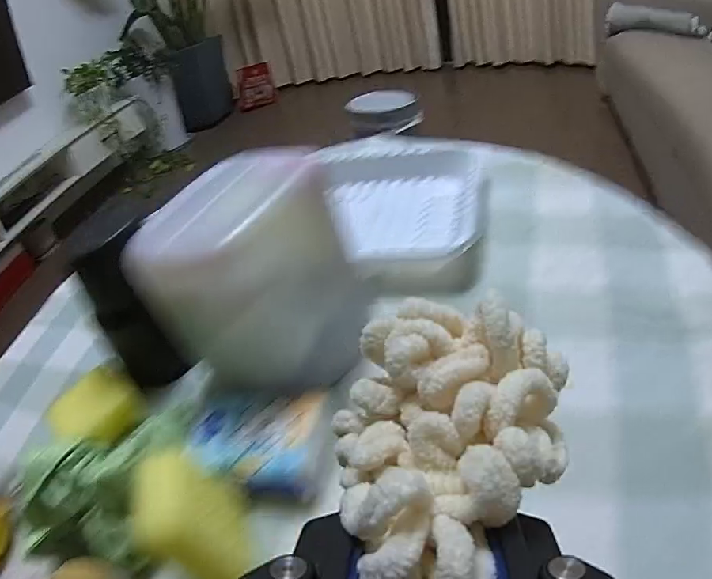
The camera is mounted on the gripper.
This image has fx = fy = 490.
Query: Let me know the depth of the white tray seen at (405, 219). (Unit: inches)
Result: Around 16.9 inches
Query: Distance from camera: which is greater, pixel (159, 32) or the dark cylinder seen at (120, 298)?
Result: Pixel (159, 32)
Query: Tell me the distance from the viewpoint to the green cloth seen at (81, 488). (Unit: inches)
Result: Around 8.2 inches
Query: What is the distance between the camera and the cream chenille fluffy cloth seen at (454, 433) in inches?
Result: Around 3.4 inches
Query: i need the depth for the white lidded box seen at (247, 290)
(Unit: inches)
Result: Around 9.1 inches
